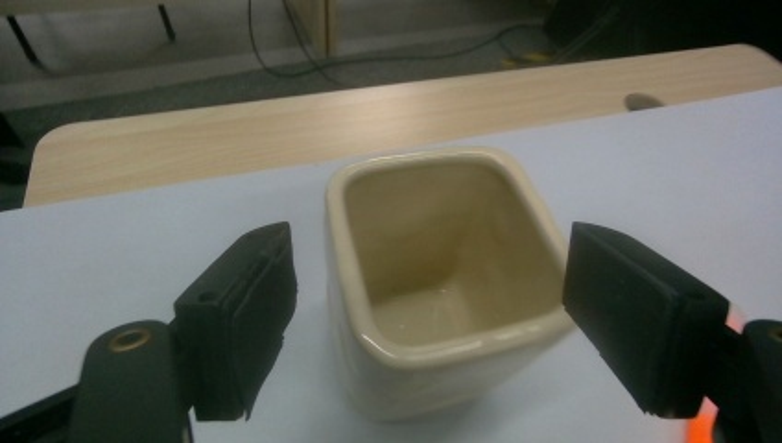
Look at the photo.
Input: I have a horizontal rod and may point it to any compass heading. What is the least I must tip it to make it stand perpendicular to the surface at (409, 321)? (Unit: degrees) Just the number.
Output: 89
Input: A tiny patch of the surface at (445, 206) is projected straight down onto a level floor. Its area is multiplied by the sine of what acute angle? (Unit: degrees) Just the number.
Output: 5
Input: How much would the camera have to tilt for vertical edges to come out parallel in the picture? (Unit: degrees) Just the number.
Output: 55
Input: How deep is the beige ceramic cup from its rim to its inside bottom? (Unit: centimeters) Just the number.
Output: 10.9
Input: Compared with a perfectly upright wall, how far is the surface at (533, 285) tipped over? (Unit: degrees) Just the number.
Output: 0
